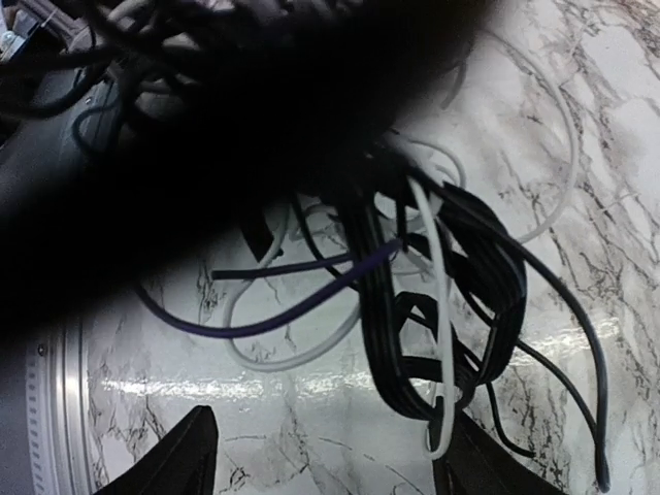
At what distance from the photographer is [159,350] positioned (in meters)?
0.178

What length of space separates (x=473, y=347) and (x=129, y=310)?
19.1 centimetres

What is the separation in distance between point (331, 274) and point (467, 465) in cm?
9.9

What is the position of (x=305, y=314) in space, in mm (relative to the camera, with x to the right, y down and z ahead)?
(-7, 30, 152)

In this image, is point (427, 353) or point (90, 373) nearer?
point (427, 353)

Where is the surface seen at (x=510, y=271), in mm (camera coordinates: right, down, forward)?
(50, 7, 84)

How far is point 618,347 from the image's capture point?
0.323ft

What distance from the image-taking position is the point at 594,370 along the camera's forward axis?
0.329 ft

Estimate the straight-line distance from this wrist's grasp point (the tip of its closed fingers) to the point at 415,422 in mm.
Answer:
47

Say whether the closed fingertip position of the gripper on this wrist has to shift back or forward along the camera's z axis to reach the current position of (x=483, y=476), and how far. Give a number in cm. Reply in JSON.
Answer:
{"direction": "back", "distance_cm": 3.5}

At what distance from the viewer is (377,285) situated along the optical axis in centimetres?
8.7

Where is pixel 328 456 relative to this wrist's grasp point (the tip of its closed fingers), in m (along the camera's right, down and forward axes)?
(0.002, 0.035, 0.035)

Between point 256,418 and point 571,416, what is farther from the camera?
point 256,418

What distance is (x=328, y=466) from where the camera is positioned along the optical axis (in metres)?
0.127

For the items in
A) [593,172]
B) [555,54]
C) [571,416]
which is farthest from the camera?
[555,54]

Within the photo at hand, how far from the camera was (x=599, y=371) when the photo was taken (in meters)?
0.099

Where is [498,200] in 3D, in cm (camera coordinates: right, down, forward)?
(7.3, -1.8, 13.4)

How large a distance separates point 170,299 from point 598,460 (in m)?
0.218

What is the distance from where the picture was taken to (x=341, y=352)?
14.1 centimetres

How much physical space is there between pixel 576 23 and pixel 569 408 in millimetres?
200

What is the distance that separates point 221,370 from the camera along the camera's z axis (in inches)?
6.28

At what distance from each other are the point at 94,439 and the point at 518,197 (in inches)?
11.15

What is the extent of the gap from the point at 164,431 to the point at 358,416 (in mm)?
109

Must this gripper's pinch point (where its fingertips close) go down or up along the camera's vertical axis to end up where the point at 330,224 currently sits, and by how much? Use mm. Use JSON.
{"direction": "up", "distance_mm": 61}

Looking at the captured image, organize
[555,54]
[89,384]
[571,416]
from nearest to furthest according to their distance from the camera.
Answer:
1. [571,416]
2. [555,54]
3. [89,384]

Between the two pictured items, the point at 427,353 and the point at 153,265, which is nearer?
the point at 427,353

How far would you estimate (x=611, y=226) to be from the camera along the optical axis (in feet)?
0.366
